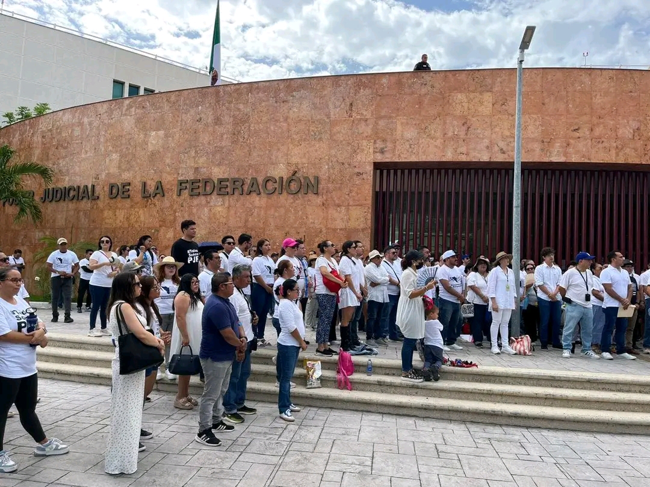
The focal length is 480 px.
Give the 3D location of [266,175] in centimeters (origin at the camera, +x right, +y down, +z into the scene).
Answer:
(-156, -183, 1281)

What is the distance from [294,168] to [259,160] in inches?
40.7

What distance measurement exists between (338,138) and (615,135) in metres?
6.65

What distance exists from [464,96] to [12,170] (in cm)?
1231

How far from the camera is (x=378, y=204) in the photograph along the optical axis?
41.3 feet

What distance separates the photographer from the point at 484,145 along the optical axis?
11695mm

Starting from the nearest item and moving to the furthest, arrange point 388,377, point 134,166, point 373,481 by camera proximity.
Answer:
point 373,481
point 388,377
point 134,166

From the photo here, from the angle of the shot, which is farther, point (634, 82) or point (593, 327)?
point (634, 82)

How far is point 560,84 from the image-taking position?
11.5m

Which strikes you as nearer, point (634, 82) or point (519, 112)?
point (519, 112)

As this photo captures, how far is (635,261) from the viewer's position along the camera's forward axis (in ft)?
38.4

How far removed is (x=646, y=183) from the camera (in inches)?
470

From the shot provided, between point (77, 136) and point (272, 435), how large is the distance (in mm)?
14057

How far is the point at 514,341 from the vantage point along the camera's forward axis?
7.93m

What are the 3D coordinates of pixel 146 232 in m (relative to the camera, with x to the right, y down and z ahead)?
(-5.19, -0.32, 13.88)

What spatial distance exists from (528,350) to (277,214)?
283 inches

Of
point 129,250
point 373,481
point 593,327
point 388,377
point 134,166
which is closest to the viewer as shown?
point 373,481

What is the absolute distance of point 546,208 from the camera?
12.1 metres

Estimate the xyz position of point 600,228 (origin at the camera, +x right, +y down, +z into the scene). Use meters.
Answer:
(6.83, -0.38, 11.82)

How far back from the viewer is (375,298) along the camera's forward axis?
812cm

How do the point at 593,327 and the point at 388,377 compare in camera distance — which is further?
the point at 593,327

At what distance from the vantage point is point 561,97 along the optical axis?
11.5 m

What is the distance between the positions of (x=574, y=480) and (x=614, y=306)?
4.60 meters
